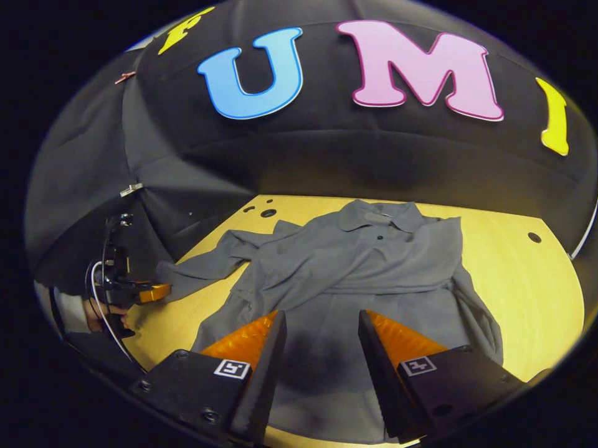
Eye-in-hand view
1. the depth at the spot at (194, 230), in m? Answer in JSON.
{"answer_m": 0.782}
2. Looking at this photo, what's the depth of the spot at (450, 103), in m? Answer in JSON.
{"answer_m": 0.262}
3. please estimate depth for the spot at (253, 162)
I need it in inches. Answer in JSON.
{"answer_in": 24.1}
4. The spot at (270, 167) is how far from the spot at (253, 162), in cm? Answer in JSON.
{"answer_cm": 6.2}
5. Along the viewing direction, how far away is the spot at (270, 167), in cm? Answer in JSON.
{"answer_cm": 61.0}
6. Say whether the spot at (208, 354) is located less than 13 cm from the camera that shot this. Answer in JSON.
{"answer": true}
